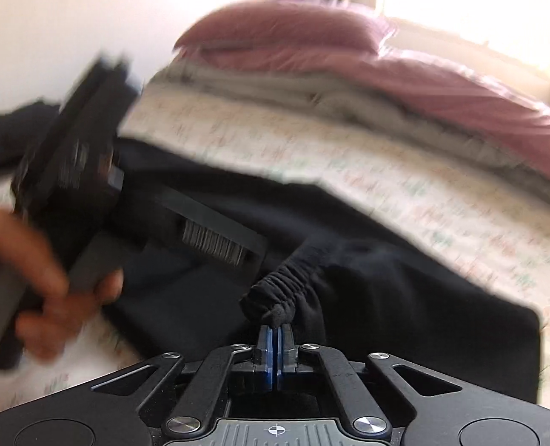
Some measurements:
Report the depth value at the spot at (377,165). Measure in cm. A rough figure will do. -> ~49 cm.
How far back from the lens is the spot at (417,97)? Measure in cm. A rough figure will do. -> ~58 cm.
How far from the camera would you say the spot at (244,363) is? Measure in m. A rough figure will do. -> ~0.10 m.
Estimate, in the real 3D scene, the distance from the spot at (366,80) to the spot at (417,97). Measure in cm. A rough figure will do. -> ~11 cm.
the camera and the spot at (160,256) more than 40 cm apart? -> No.
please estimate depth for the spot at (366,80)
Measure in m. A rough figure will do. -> ~0.62 m.
